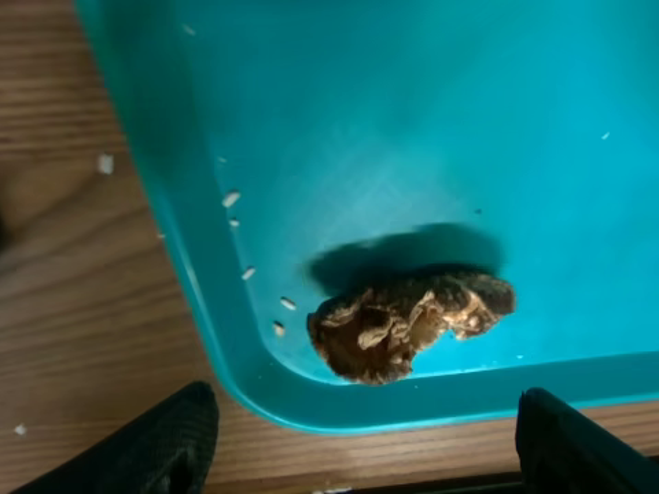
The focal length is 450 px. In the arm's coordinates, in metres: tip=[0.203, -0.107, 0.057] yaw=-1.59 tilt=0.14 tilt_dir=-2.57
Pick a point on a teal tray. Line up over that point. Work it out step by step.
Teal tray: at (558, 137)
Going straight down, the gripper lands at: (352, 242)
Error right in the picture ≈ 0.063 m
Error up in the picture ≈ 0.035 m
Picture right, in the arm's axes = (cos(yaw), sin(yaw)) = (cos(-1.59), sin(-1.59)) = (-0.019, -1.000)
Picture up, in the arm's axes = (-sin(yaw), cos(yaw)) = (1.000, -0.019)
Move = error right × picture right + error up × picture up = 0.063 × (-0.019, -1.000) + 0.035 × (1.000, -0.019) = (0.034, -0.064) m
Target = tip + move = (0.203, -0.107) + (0.034, -0.064) = (0.237, -0.171) m
Distance to move = √(0.034² + (-0.064)²) = 0.072 m
Lined up before moving (within 0.02 m)? 0.072 ≥ 0.02, so no
